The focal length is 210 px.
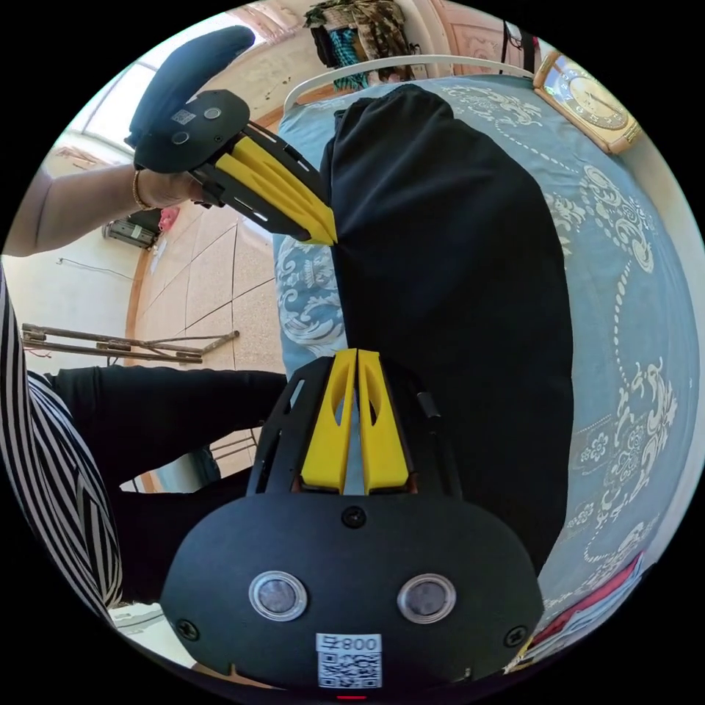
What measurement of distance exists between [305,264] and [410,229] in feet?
0.444

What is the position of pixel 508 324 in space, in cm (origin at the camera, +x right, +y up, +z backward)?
(11.4, 2.6, -12.1)

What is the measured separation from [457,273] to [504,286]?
37 millimetres

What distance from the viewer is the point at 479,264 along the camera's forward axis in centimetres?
12.7

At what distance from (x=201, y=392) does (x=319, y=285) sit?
24.9cm

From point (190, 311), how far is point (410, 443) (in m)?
1.656

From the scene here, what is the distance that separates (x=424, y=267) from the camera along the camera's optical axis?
5.63 inches

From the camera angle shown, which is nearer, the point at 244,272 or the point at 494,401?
the point at 494,401

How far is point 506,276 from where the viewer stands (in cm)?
12.0

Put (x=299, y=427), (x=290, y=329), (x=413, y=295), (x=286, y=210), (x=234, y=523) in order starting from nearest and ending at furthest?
(x=234, y=523)
(x=299, y=427)
(x=286, y=210)
(x=413, y=295)
(x=290, y=329)

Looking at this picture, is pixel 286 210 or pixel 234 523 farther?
pixel 286 210

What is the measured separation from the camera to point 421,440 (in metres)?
0.070

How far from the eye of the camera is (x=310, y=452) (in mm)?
68

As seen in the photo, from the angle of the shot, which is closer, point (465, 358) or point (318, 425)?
point (318, 425)

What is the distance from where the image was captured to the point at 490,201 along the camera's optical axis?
0.384 feet

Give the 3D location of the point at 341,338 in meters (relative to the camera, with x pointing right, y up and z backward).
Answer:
(-0.009, 0.024, -0.214)

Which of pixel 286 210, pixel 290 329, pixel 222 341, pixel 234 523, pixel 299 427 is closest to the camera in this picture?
pixel 234 523

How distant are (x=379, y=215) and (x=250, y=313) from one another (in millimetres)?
924

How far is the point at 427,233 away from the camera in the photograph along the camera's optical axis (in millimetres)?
141

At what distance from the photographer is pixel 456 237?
132mm

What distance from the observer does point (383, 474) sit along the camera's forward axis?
0.062m

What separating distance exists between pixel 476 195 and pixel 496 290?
0.087 metres

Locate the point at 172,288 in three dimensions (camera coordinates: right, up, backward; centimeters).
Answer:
(-160.3, 65.8, -139.8)
